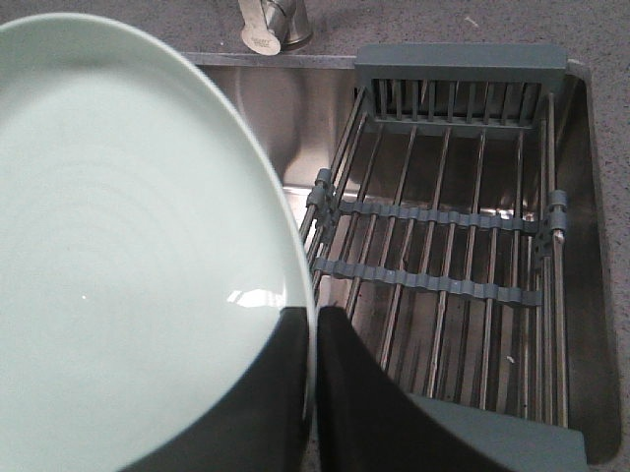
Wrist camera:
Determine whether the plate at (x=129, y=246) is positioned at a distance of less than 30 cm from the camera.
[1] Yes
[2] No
[1]
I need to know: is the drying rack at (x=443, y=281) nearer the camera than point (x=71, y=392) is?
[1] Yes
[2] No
[2]
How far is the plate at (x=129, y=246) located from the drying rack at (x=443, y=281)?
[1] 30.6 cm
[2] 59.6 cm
[1]
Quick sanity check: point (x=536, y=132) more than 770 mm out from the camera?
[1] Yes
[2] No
[2]
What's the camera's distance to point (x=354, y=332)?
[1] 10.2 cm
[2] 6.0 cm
[1]
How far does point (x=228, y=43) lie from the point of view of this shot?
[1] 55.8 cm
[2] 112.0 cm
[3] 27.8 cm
[1]
